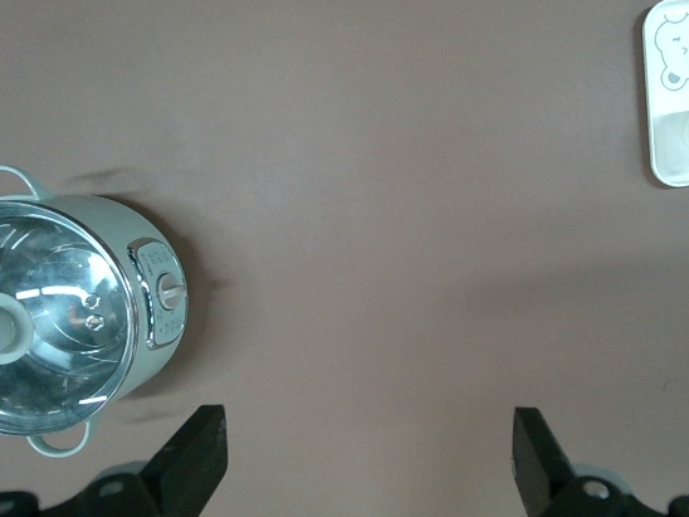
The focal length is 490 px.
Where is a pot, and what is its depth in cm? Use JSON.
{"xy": [89, 284], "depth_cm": 53.7}
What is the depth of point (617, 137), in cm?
59.8
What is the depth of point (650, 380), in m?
0.63
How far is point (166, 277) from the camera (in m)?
0.54
